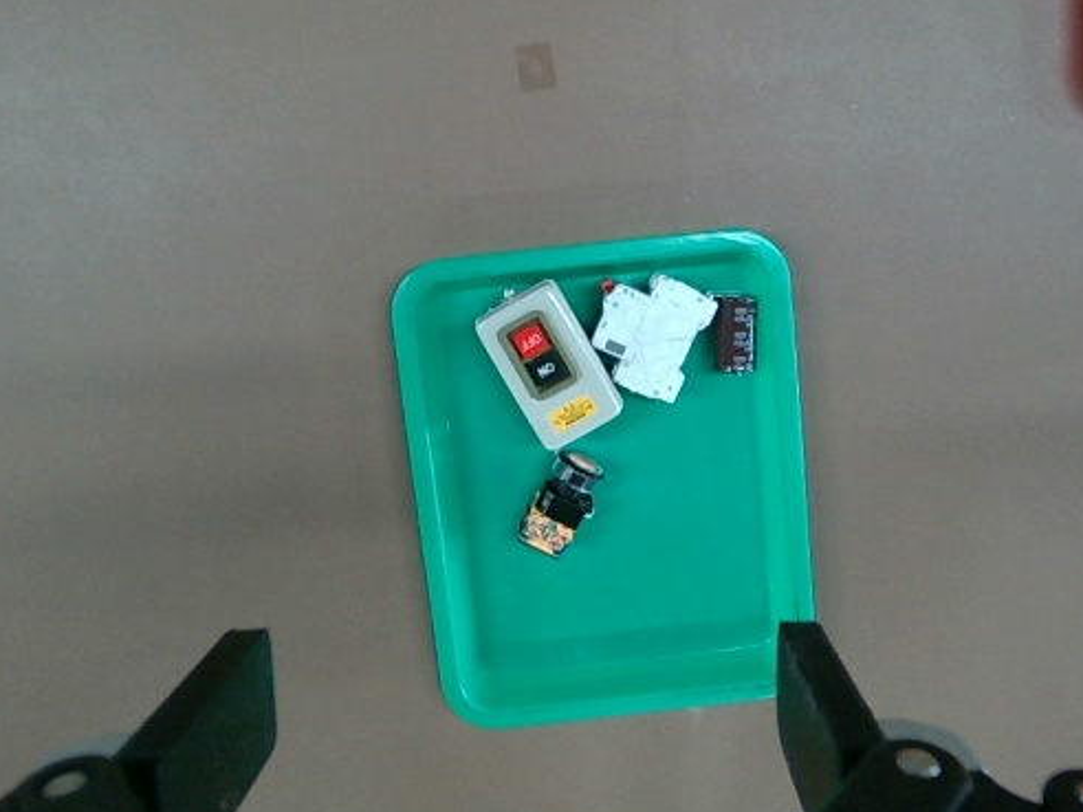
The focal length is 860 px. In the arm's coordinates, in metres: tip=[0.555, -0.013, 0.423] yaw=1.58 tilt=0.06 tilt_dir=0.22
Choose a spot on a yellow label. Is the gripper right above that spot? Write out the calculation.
Yellow label: at (580, 408)
Going straight down, the gripper lands at: (559, 328)
Error right in the image ~ 0.012 m
Error up in the image ~ -0.051 m
Image right, in the arm's axes = (cos(yaw), sin(yaw)) = (cos(1.58), sin(1.58)) = (-0.009, 1.000)
Image up, in the arm's axes = (-sin(yaw), cos(yaw)) = (-1.000, -0.009)
Move = error right * image right + error up * image up = 0.012 * (-0.009, 1.000) + (-0.051) * (-1.000, -0.009) = (0.051, 0.012) m
Target = tip + move = (0.555, -0.013) + (0.051, 0.012) = (0.606, -0.001) m
Distance to move = sqrt(0.051**2 + 0.012**2) = 0.052 m
Lined up (within 0.02 m)? 0.052 >= 0.02, so no
